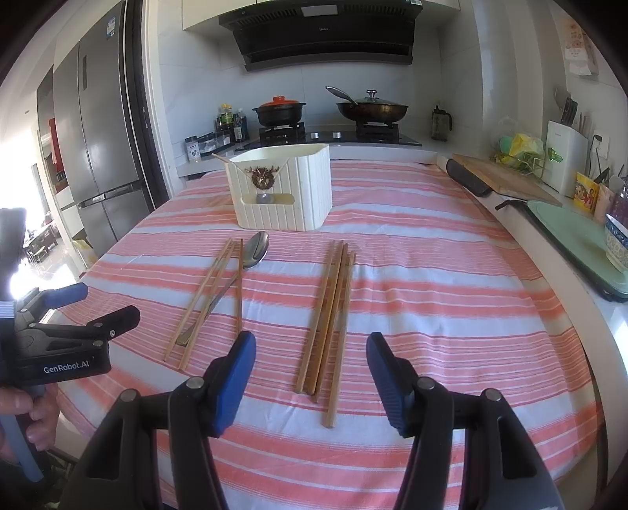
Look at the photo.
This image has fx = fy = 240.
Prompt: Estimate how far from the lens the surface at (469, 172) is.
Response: 0.474 m

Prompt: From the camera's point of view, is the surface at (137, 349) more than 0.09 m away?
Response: yes

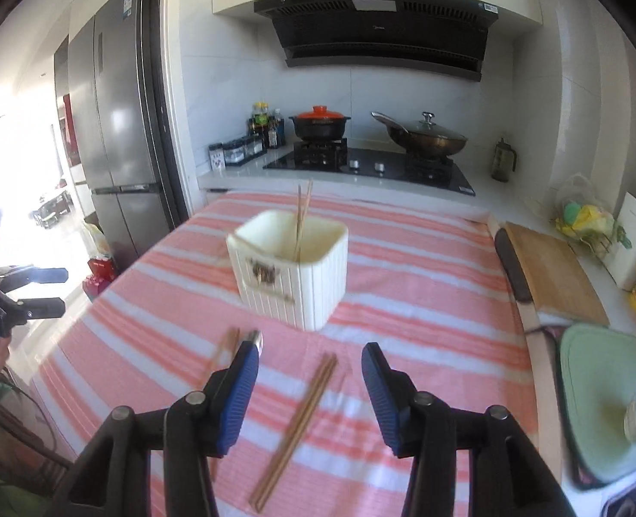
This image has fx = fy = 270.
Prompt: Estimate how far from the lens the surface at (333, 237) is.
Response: 0.421 m

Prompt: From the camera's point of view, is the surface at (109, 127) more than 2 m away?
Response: no

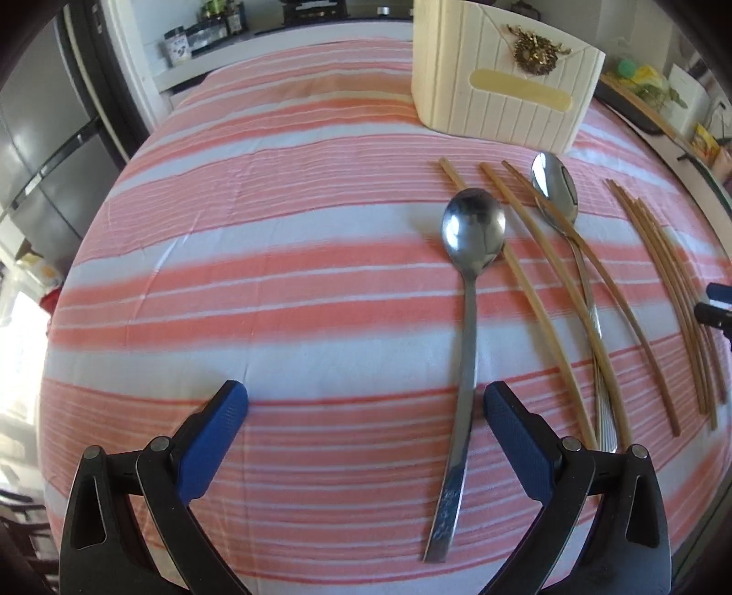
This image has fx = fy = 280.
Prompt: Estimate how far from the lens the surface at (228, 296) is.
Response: 0.134 m

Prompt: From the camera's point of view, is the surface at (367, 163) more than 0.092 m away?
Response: yes

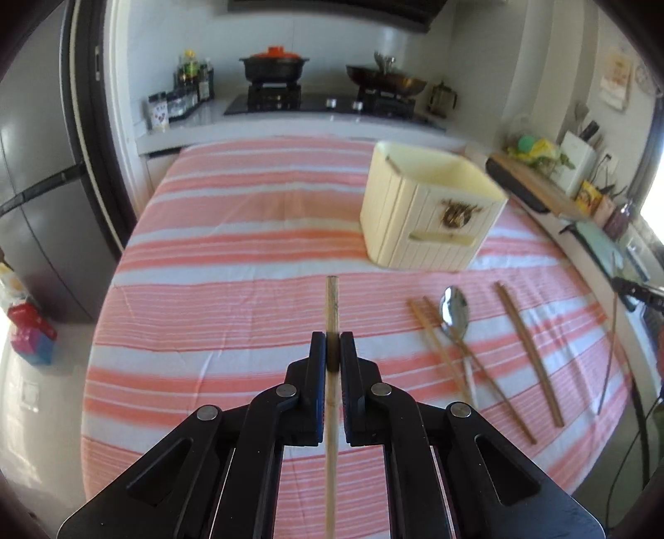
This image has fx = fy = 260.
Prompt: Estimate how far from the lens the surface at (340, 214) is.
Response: 0.383 m

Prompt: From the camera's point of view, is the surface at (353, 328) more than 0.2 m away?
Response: yes

